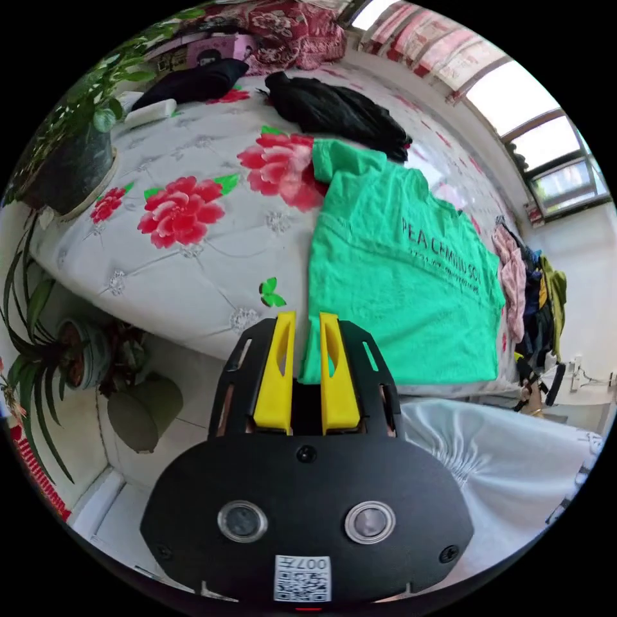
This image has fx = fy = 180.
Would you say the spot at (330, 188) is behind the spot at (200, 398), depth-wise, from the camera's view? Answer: No
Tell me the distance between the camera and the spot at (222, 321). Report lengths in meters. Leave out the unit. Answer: 0.215
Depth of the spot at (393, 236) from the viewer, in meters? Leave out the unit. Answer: 0.315
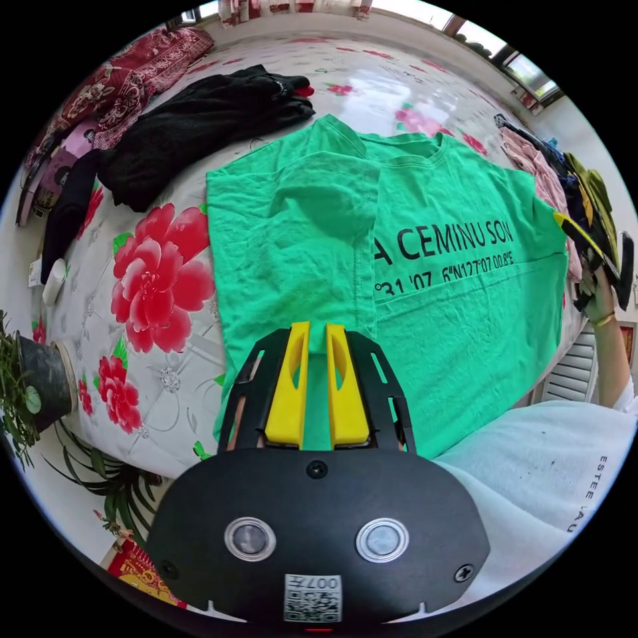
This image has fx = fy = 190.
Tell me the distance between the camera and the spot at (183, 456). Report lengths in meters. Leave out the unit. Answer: 0.194
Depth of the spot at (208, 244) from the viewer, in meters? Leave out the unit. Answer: 0.196
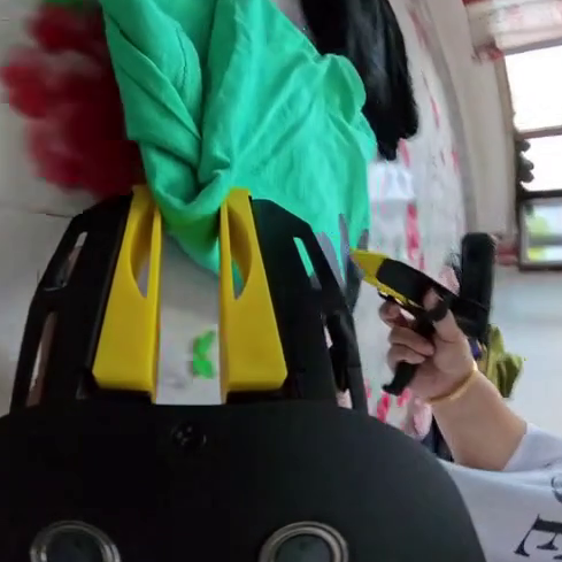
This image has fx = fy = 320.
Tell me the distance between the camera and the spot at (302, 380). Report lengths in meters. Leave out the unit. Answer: 0.073
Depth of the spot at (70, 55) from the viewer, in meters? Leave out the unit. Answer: 0.107
